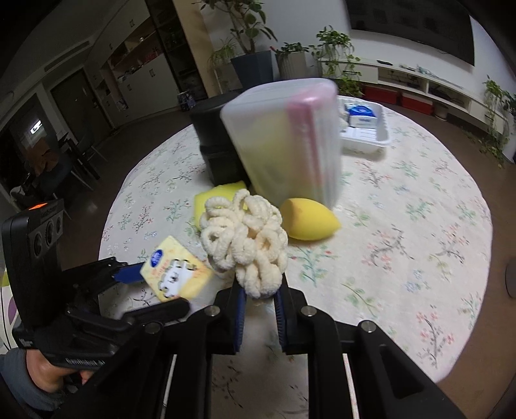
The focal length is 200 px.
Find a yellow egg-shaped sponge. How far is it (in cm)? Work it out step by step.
Location: (307, 220)
Edges: (310, 199), (310, 240)
Apparent size = 240 - 199 = 41 px
Physical size ≈ 3.6 cm
Depth = focal length · physical size / apparent size = 200 · 3.6 / 41 = 17.6 cm
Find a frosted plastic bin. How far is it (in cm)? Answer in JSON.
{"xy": [282, 127], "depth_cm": 14.1}
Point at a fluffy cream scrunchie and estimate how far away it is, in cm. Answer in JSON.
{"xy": [248, 240], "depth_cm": 9.4}
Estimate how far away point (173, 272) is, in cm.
15.1
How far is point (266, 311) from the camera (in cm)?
15.7
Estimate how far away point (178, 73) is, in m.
1.884
